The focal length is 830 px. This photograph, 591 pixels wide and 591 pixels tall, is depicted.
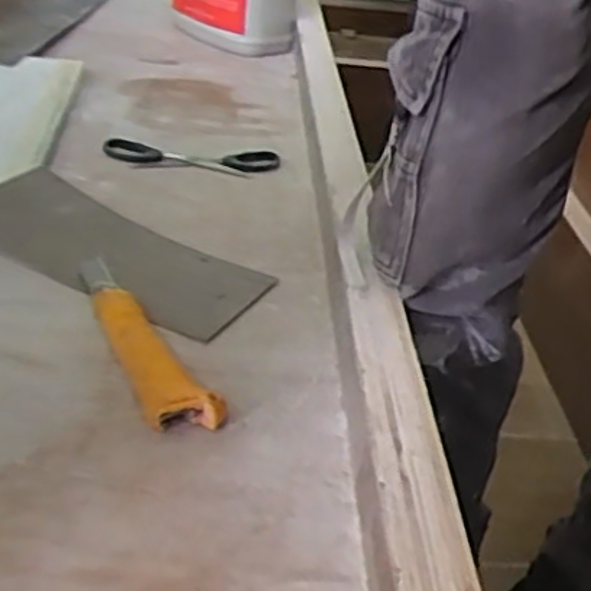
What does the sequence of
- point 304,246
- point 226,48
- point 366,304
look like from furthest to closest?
point 226,48, point 304,246, point 366,304

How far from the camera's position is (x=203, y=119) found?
872 mm

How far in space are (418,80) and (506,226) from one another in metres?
0.097

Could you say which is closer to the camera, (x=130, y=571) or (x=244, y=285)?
(x=130, y=571)

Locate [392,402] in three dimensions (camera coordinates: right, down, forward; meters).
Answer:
(0.050, 0.055, 0.432)

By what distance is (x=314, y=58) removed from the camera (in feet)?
3.057

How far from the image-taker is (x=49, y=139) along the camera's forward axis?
2.474 feet

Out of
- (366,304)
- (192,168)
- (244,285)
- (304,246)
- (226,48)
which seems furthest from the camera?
(226,48)

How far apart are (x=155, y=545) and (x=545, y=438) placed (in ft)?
2.446

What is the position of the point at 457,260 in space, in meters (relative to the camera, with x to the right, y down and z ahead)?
(0.095, -0.020, 0.488)

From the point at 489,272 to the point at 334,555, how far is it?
8.04 inches

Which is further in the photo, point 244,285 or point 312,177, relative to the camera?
point 312,177

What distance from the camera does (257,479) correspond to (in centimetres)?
43.6

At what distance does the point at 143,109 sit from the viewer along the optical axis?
88.2 cm

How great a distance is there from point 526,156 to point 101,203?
1.195ft

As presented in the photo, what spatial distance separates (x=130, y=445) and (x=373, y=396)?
5.28 inches

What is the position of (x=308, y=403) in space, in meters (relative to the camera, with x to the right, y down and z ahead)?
(0.008, 0.064, 0.496)

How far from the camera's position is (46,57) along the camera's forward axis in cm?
104.3

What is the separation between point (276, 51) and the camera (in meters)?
1.077

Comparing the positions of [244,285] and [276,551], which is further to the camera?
[244,285]

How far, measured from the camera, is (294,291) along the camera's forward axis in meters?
0.597

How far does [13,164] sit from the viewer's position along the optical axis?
26.02 inches

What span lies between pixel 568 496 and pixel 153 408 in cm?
73.9
